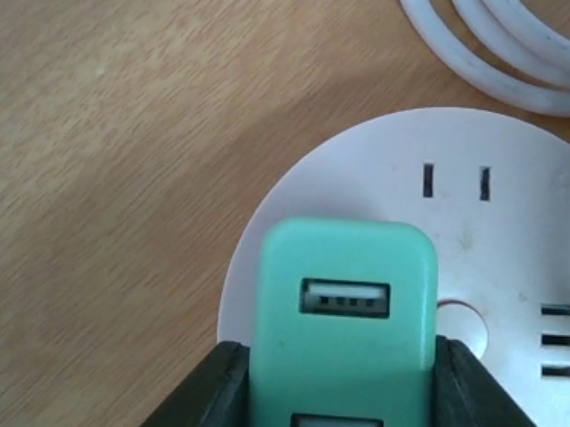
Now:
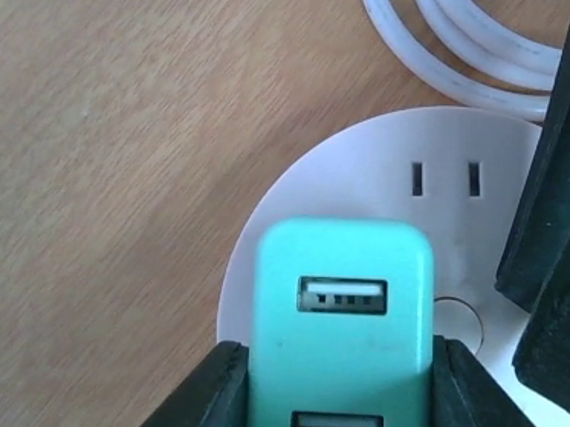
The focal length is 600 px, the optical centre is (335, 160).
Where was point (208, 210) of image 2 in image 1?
[231, 191]
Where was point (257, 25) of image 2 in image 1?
[299, 1]
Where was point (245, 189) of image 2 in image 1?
[273, 173]
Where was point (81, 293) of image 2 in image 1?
[84, 266]
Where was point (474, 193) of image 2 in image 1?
moved
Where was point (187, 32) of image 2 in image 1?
out of view
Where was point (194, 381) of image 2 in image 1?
on the gripper
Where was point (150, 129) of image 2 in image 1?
[174, 97]
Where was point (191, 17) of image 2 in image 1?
out of view
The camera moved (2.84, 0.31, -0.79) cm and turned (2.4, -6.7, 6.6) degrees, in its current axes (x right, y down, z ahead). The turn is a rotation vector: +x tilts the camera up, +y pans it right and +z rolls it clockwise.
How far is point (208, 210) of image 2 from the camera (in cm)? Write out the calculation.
Same point in image 1: (231, 191)
Lens distortion: small
Without the rotation = (231, 191) rotated by (-2.4, 6.7, -6.6) degrees = (307, 223)
Shift in x = 307 - 208 = 99 px
Pixels from centre = 307 - 335 = -28 px
Depth = (focal length · move right - pixels from centre · move ahead) / shift = (600 · 2.84 - (-28) · (-0.79)) / 99 = (1704 - 22.12) / 99 = 1681.88 / 99 = 17.0 cm
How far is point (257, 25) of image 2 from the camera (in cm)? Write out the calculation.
Same point in image 1: (299, 1)
Lens distortion: small
Without the rotation = (299, 1) rotated by (-2.4, 6.7, -6.6) degrees = (353, 29)
Shift in x = 353 - 257 = 96 px
Pixels from centre = 353 - 335 = 18 px
Depth = (focal length · move right - pixels from centre · move ahead) / shift = (600 · 2.84 - 18 · (-0.79)) / 96 = (1704 - (-14.22)) / 96 = 1718.22 / 96 = 17.9 cm
